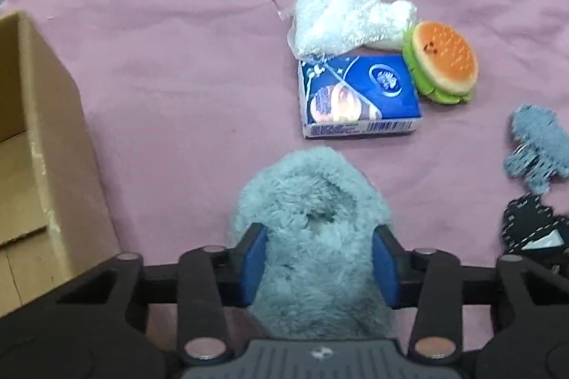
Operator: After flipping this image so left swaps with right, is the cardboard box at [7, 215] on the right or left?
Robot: Right.
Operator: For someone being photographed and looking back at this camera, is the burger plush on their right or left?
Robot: Left.
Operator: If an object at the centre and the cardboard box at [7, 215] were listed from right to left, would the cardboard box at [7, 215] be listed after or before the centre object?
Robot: After.
